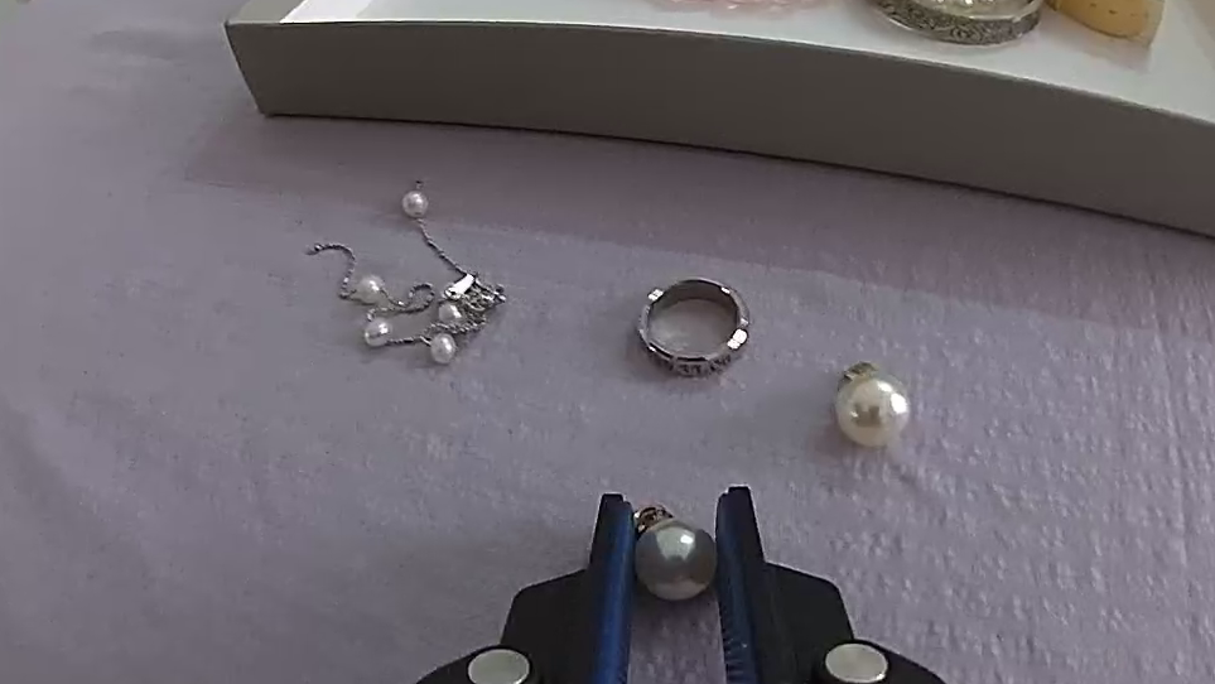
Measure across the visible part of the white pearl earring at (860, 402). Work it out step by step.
Actual size ≈ 1.5 cm
Endpoints: (837, 382), (898, 435)
Size in pixels = √((898 − 837)² + (435 − 382)²) = 81 px
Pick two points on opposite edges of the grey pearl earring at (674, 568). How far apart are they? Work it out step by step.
Actual size ≈ 1.4 cm
Endpoints: (674, 516), (674, 602)
Size in pixels = 602 − 516 = 86 px
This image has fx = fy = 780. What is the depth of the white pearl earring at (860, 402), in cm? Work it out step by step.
Distance from the camera = focal length × actual size / size in pixels = 780 × 1.5 / 81 = 14.4 cm
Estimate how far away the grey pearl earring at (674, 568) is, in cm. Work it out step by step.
Distance from the camera = focal length × actual size / size in pixels = 780 × 1.4 / 86 = 12.7 cm
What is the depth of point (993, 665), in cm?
11.1
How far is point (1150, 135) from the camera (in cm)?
14.7
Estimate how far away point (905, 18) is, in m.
0.221
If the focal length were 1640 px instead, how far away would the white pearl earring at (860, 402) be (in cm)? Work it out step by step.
Distance from the camera = focal length × actual size / size in pixels = 1640 × 1.5 / 81 = 30.4 cm
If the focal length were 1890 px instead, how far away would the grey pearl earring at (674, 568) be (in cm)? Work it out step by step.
Distance from the camera = focal length × actual size / size in pixels = 1890 × 1.4 / 86 = 30.8 cm
